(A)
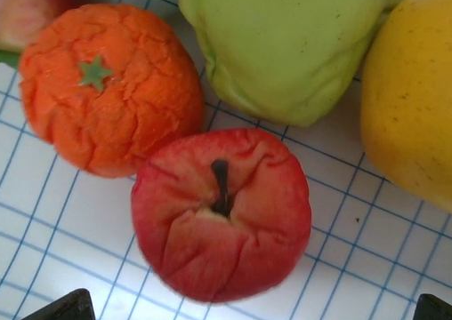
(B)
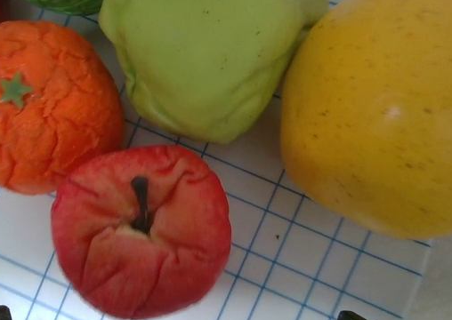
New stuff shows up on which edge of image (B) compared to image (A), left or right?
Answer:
Right.
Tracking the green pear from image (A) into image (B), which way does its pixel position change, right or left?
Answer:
Left.
